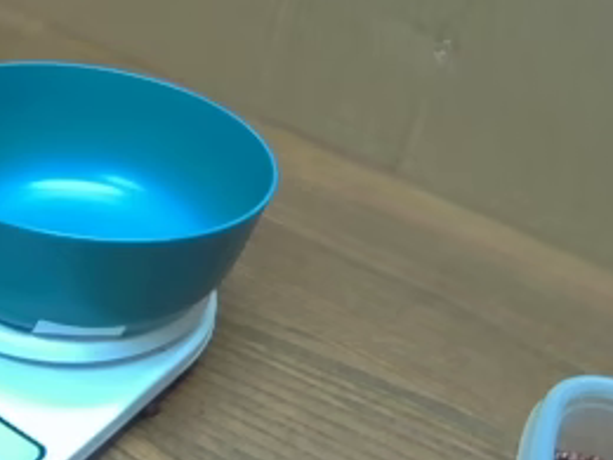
Along the camera's viewing axis, the spot at (71, 95) is 402 millimetres out.
The Euclidean distance from the spot at (255, 364) to the spot at (503, 437) measures 133 millimetres.
Looking through the camera, the spot at (60, 5) is about 737 millimetres away.
Judging by eye, the spot at (503, 437) is 404 millimetres from the camera.
Judging by eye, the spot at (90, 270) is 284 millimetres from the camera.
Given the spot at (366, 428) and the spot at (453, 86), the farther one from the lens is the spot at (453, 86).
distance from the spot at (90, 270) to the spot at (60, 5) is roughly 536 millimetres
The estimated depth of the spot at (255, 364) from the camera is 401 millimetres.
